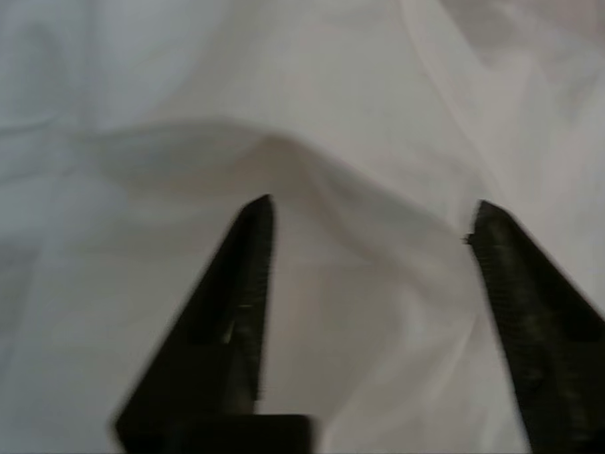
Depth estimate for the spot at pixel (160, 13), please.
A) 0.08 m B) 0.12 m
B
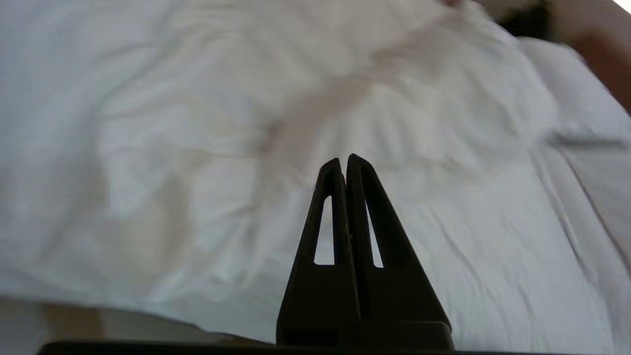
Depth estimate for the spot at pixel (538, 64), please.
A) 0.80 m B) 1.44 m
B
